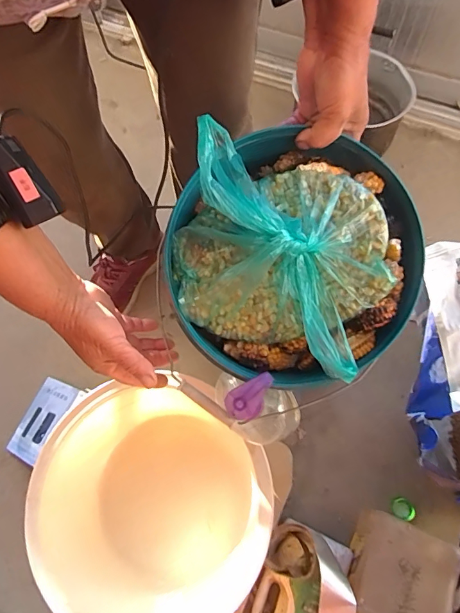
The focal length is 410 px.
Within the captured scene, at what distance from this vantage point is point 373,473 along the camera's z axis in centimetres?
75.7

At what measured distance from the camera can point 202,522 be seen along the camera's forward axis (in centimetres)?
66.9

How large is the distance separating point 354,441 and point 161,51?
694 millimetres

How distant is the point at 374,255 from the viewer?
0.394 metres

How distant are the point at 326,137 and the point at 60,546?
2.156 ft

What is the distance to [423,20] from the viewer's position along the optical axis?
97.1 centimetres

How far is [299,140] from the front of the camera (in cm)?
42.2

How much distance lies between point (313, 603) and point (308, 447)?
24.0cm

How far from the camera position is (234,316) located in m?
0.417

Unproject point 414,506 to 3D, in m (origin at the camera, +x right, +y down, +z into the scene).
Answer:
(0.325, 0.350, 0.723)

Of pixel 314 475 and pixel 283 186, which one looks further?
pixel 314 475

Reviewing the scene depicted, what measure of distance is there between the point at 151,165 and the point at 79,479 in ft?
2.698

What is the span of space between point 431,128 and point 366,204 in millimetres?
858

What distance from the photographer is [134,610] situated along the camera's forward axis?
58.8 cm

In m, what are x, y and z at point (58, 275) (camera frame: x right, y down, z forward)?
(-0.156, -0.029, 0.377)

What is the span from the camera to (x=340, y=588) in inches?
22.80

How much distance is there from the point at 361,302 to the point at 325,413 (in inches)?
17.55

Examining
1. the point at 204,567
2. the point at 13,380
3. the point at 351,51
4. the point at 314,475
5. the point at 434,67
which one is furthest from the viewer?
the point at 434,67

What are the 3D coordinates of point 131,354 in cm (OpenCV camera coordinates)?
(-9.4, 4.6, 39.8)

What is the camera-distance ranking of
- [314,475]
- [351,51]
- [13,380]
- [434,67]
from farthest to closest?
1. [434,67]
2. [13,380]
3. [314,475]
4. [351,51]

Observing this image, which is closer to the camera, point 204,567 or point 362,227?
point 362,227

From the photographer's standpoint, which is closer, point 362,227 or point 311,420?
point 362,227

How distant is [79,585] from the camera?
0.584 meters
